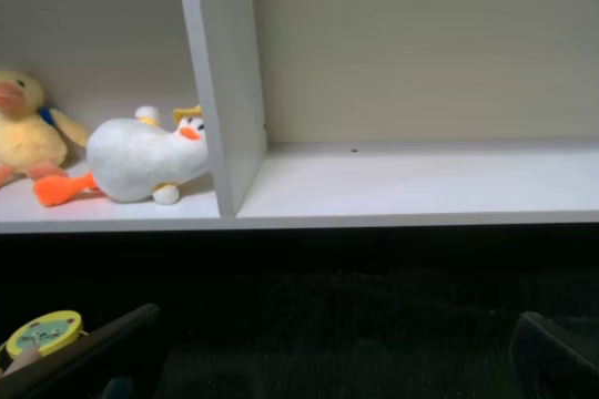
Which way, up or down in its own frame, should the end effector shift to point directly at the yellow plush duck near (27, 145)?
Down

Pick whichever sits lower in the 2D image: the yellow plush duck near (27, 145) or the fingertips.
The fingertips

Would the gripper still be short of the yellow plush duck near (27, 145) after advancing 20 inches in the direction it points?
Nope

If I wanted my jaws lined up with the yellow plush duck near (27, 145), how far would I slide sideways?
33.2 centimeters left

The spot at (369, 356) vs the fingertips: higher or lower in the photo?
Lower

